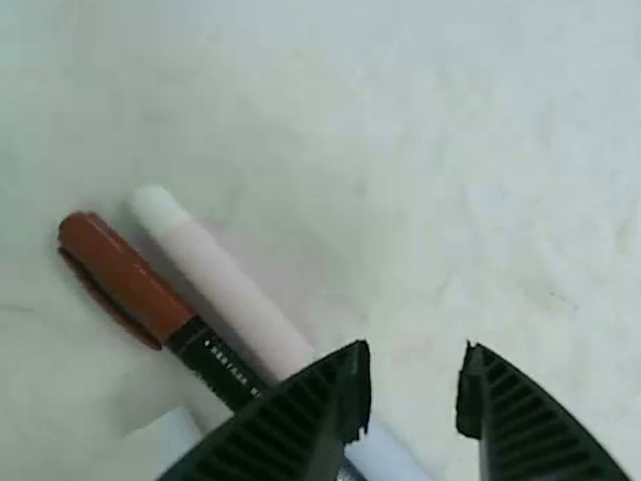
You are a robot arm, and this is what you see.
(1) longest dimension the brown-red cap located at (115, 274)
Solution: around 0.041 m
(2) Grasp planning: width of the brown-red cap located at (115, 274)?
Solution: roughly 0.016 m
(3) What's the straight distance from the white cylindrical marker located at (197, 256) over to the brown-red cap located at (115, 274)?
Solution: My estimate is 0.021 m.
